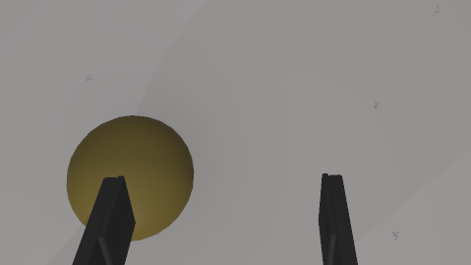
Please say whether the ball lies to the right of the robot's hand. No.
Gripper tips nearest to the surface at column 460, row 121 or the surface at column 168, row 170? Use a full sentence. Of the two candidates, the surface at column 460, row 121 and the surface at column 168, row 170, the one nearest the TCP is the surface at column 168, row 170.
Find the distance between the ball and the camera. Use a full sentence. The estimated depth of the ball from the camera is 0.140 m.
Is 0.2 m more than the distance from the fingertips to the surface at column 466, row 261? Yes.
